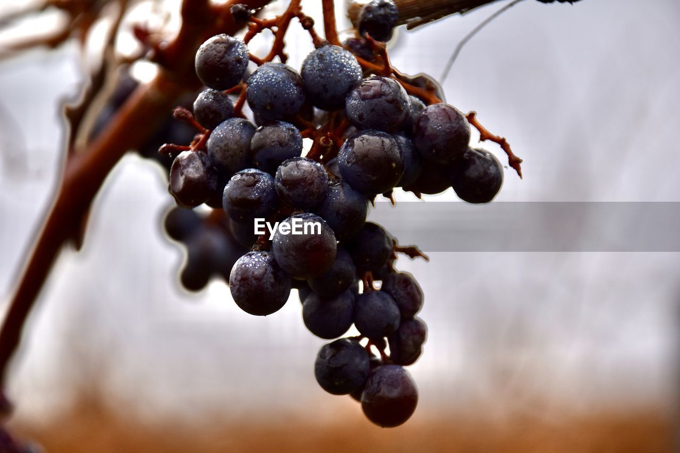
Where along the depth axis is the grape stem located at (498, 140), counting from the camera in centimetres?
20.1 cm

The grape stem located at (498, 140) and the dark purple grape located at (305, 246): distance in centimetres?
5.7 cm

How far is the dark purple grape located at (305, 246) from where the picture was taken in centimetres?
17.2 cm

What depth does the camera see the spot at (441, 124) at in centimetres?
18.6 cm

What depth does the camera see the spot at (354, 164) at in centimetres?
17.8 cm

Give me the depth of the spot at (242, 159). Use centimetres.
18.7 cm

